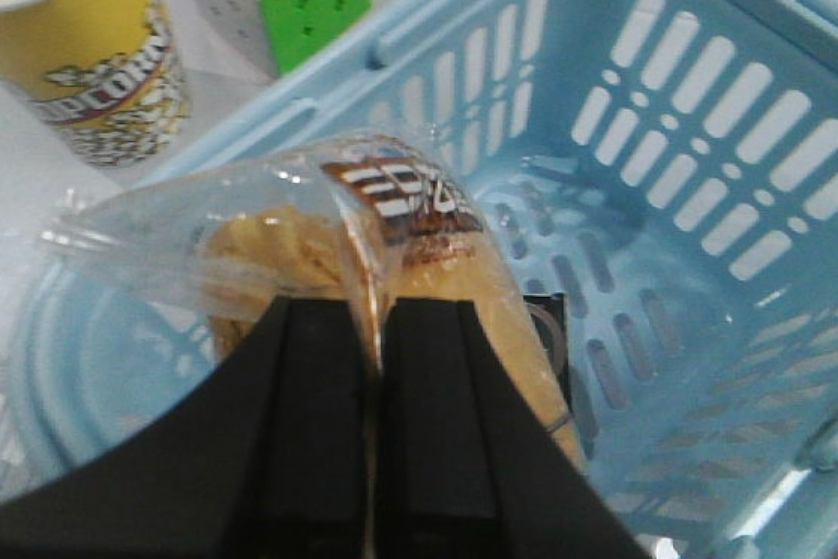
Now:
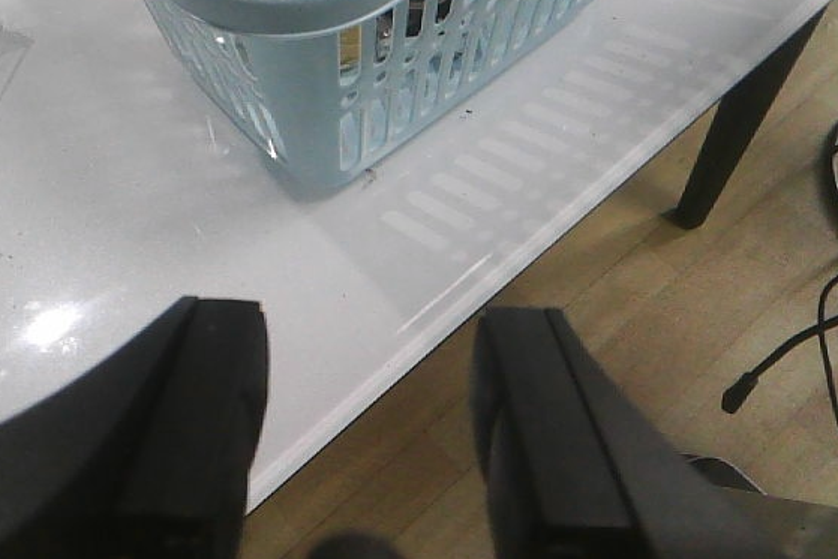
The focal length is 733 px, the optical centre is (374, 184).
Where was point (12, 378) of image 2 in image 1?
out of view
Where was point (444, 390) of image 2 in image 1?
hidden
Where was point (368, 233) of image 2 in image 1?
out of view
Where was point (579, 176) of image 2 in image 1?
out of view
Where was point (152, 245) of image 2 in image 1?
out of view
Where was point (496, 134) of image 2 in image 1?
hidden
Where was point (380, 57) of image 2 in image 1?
out of view
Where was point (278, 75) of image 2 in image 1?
out of view
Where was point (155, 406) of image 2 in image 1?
on the gripper
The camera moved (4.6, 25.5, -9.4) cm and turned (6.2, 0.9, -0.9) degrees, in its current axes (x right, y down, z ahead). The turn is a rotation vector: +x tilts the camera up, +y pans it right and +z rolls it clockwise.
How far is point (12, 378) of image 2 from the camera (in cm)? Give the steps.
Match in image 1: out of view, so can't triangulate
Depth ≈ 37.2 cm
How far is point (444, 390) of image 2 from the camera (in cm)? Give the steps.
Match in image 1: hidden, so can't triangulate
Depth ≈ 115.7 cm
